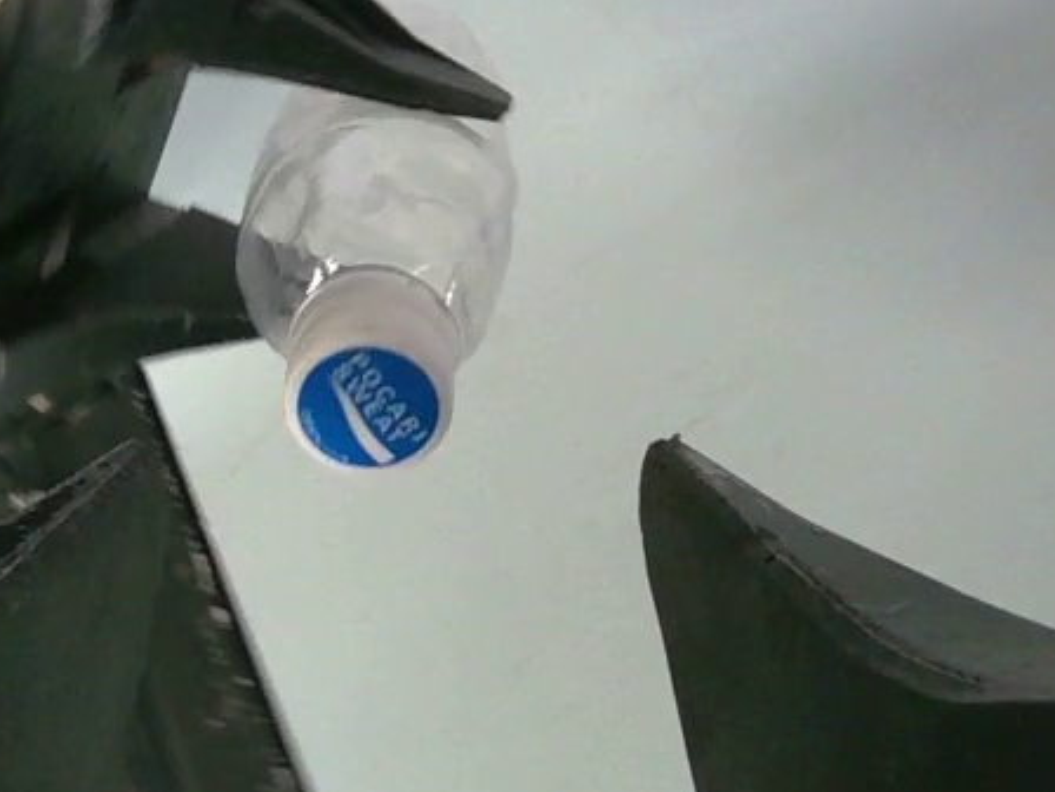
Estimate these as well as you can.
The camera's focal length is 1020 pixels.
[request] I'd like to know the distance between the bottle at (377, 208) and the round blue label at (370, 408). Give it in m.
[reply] 0.049
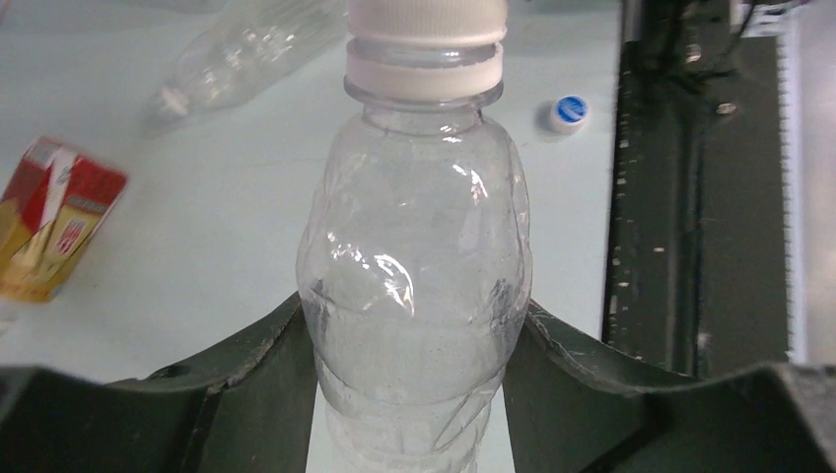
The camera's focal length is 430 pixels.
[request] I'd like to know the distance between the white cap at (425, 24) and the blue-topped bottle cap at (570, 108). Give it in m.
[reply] 0.314
